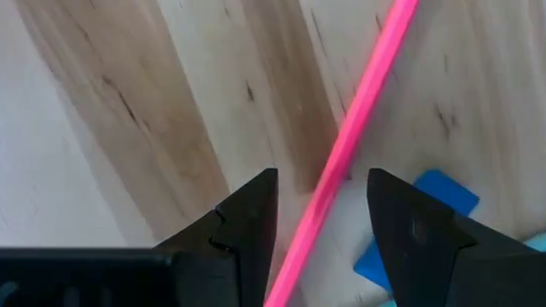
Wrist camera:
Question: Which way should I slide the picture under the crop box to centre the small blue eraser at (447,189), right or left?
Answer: left

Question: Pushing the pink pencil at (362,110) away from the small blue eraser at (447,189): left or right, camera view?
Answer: left

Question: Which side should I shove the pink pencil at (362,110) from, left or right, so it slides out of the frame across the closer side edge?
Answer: left

